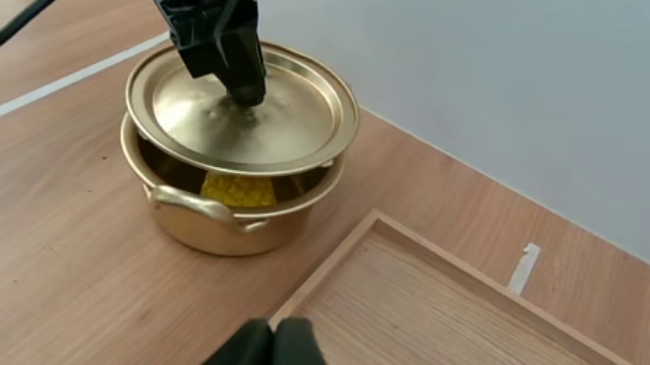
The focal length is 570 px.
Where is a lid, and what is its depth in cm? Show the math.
Location: (306, 119)
Edge pixels: (128, 109), (358, 109)
Apparent size = 358 - 128 = 230 px
True size ≈ 16.8 cm
Depth = focal length × true size / apparent size = 570 × 16.8 / 230 = 41.6 cm
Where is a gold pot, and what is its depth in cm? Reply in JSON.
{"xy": [258, 229], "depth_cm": 38.7}
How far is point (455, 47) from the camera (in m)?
0.51
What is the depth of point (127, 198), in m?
0.45
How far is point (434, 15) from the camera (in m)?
0.51
